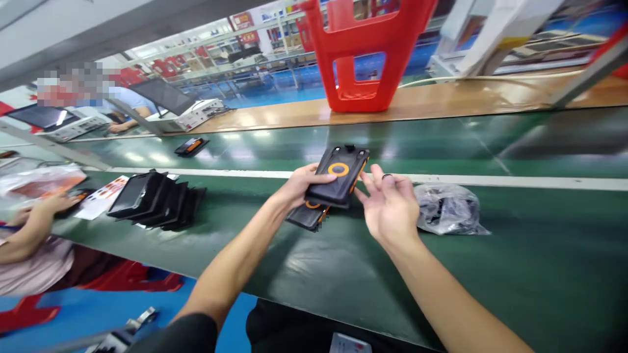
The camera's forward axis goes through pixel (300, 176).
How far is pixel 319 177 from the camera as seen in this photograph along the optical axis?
29.2cm

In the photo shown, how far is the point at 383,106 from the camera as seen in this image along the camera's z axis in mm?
708

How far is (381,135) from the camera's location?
0.814m

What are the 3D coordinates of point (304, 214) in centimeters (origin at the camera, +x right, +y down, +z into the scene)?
(1.0, 13.3, 41.0)

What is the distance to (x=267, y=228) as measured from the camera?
29.2 cm

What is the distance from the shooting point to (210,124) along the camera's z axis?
1170mm

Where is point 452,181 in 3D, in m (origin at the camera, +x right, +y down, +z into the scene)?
(0.411, 0.015, 0.417)

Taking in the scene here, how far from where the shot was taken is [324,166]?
0.331 meters

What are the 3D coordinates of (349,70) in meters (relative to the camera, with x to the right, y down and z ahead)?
(0.266, -0.775, 0.840)

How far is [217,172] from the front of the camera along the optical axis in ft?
2.160

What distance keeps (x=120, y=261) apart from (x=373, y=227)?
1.204 m

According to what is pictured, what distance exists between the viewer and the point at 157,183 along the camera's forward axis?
0.461 m

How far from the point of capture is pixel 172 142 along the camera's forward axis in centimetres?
128.9
